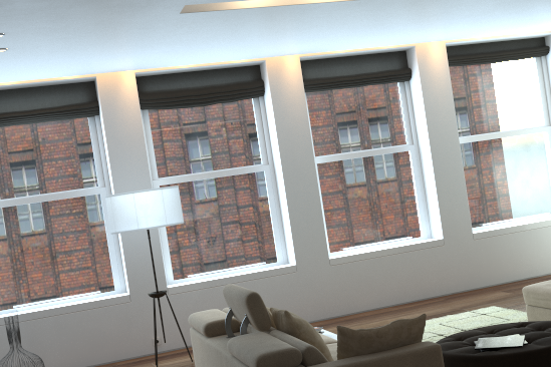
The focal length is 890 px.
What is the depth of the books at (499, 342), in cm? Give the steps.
Opposite edges: (474, 344), (525, 340)
Physical span ≈ 32.4 cm
Apparent span = sqrt((525 - 474)^2 + (344 - 340)^2) = 51 px
Distance from the camera = focal length * physical span / apparent span = 890 * 32.4 / 51 = 565.4 cm
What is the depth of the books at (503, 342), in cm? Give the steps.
Opposite edges: (474, 344), (525, 340)
Physical span ≈ 32.5 cm
Apparent span = sqrt((525 - 474)^2 + (344 - 340)^2) = 51 px
Distance from the camera = focal length * physical span / apparent span = 890 * 32.5 / 51 = 567.2 cm
